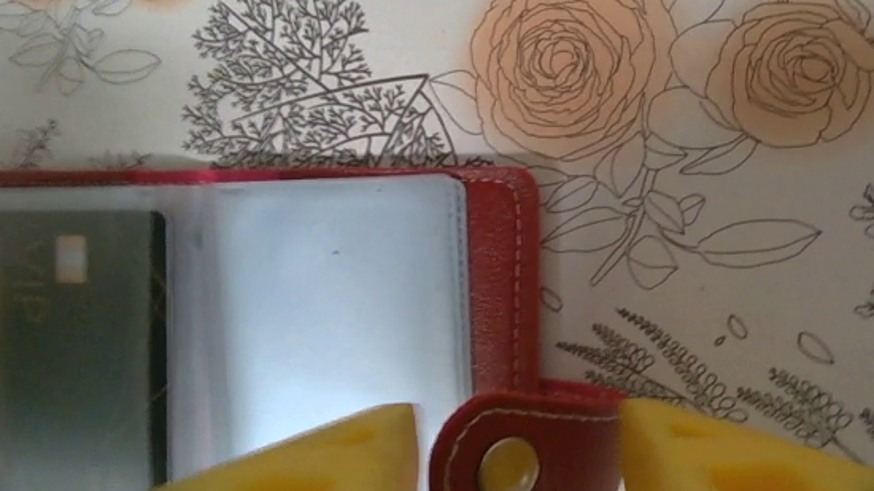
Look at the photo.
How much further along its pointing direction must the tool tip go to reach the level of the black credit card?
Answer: 5cm.
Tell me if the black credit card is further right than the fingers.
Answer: No.
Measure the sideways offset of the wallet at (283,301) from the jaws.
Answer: Left 5cm.
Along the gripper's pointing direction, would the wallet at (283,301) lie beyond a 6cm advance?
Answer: No.
